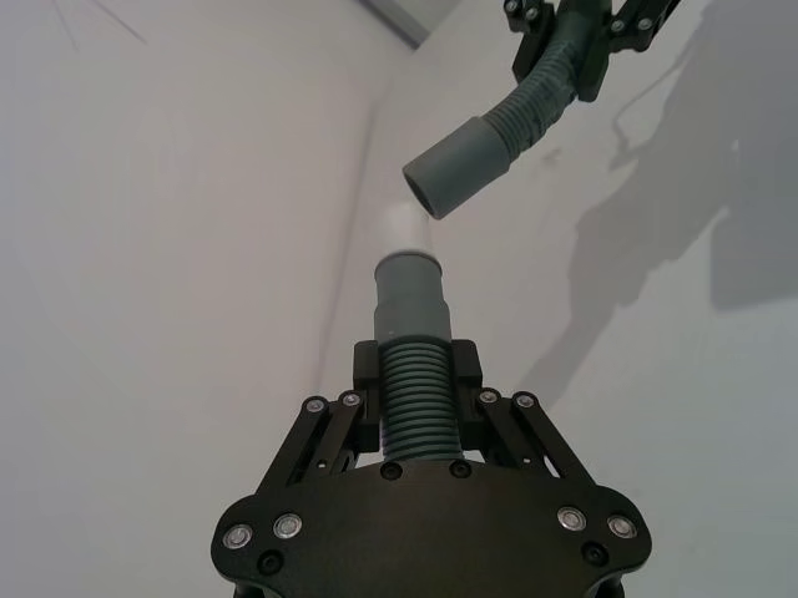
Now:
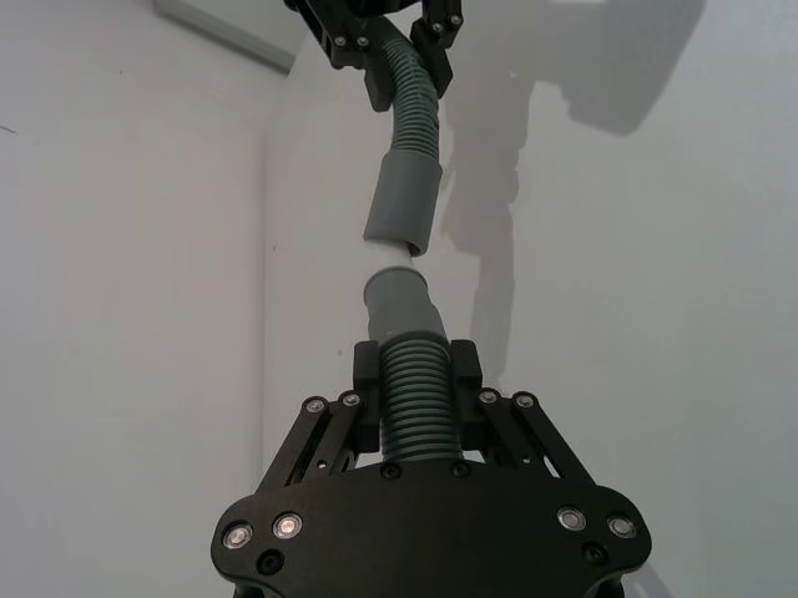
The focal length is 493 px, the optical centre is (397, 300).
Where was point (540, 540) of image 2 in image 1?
on the gripper
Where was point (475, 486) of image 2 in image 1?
on the gripper
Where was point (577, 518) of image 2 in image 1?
on the gripper
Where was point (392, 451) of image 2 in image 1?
on the gripper
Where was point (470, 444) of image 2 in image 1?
on the gripper
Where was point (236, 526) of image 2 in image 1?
on the gripper
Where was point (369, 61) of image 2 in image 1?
moved
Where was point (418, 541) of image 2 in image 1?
on the gripper
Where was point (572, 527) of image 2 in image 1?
on the gripper
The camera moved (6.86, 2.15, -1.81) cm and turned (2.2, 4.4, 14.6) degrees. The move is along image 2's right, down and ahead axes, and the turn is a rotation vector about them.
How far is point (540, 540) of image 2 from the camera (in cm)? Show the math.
In image 1: it moves with the camera, so can't triangulate
Estimated depth ≈ 9.8 cm
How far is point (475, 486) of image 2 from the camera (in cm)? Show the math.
In image 1: it moves with the camera, so can't triangulate
Estimated depth ≈ 11.1 cm
